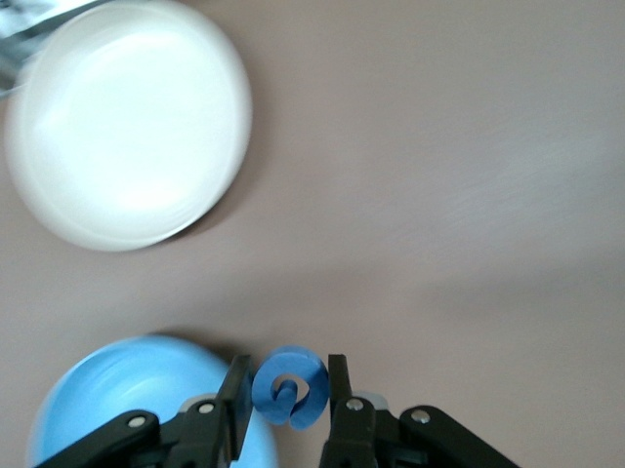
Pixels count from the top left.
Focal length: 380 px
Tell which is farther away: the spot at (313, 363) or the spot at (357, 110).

The spot at (357, 110).

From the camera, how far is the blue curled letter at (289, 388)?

14.9 cm.

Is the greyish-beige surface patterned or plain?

Plain, with soft shadows

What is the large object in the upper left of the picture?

A round white plate or bowl

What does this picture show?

A robot gripper with black fingers holds a curled blue piece above a plain greyish-beige surface, with a round white dish and a round blue dish nearby.

